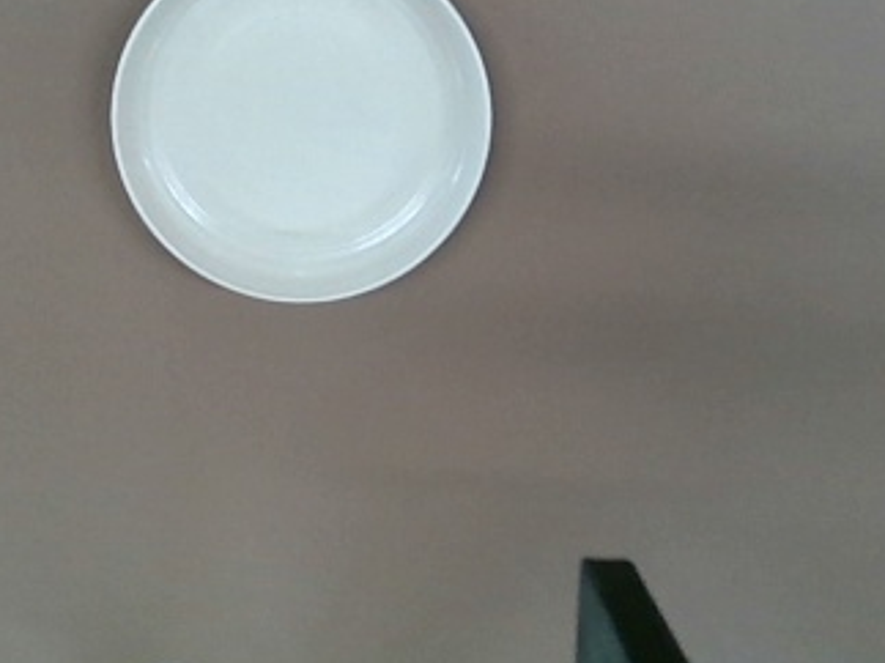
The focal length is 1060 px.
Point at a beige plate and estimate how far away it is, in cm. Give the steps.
Position in the image: (305, 116)
Edge pixels: (110, 117), (491, 117)
Span in the image = 491 - 110 = 381 px
True span ≈ 19.9 cm
Depth = focal length × true span / span in the image = 1060 × 19.9 / 381 = 55.4 cm
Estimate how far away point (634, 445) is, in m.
0.634
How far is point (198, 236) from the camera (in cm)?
58.4
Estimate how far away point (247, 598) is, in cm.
66.1
